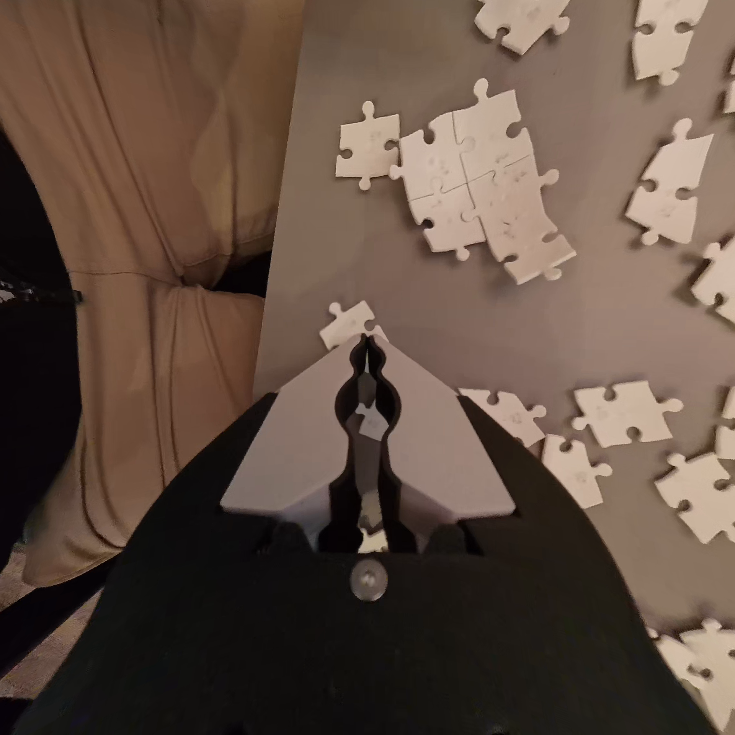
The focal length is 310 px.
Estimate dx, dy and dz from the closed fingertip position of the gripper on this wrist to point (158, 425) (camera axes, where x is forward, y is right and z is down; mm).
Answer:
(79, -158, 58)

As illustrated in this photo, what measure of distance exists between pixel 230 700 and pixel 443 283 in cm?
14.7

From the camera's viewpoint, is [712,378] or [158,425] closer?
[712,378]

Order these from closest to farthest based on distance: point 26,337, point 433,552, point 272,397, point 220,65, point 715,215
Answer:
point 433,552, point 272,397, point 715,215, point 26,337, point 220,65

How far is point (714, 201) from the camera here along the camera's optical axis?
0.409ft

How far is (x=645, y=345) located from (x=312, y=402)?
0.144m

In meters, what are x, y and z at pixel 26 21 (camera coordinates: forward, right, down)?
(0.189, -0.208, -0.211)

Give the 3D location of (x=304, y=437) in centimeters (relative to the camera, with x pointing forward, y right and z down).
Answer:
(8.0, -1.6, 1.8)

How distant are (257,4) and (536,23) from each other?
20.0 centimetres

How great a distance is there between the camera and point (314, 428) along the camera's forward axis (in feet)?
0.273

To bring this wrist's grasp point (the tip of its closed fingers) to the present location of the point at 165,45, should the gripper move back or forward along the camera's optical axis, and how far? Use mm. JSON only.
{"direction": "forward", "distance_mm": 52}

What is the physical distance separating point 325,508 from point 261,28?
0.309 metres

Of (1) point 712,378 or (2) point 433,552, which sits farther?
(1) point 712,378

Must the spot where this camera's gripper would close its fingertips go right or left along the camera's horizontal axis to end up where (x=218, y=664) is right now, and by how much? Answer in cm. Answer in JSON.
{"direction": "left", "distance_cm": 2.0}

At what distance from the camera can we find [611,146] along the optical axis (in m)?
0.130

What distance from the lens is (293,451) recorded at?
0.250 feet

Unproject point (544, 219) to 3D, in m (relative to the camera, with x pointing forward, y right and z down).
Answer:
(0.131, 0.075, -0.063)

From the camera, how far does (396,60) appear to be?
145mm

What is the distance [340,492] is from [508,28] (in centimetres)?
19.9

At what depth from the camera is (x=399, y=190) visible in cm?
14.9

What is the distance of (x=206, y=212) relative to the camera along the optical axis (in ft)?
0.794

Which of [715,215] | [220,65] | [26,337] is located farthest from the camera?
[220,65]

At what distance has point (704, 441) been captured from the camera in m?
0.132

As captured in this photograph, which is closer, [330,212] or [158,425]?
[330,212]

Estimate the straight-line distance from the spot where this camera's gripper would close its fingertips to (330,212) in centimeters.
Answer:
6.7

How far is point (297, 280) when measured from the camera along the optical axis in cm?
16.3

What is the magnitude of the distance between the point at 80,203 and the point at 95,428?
0.154 m
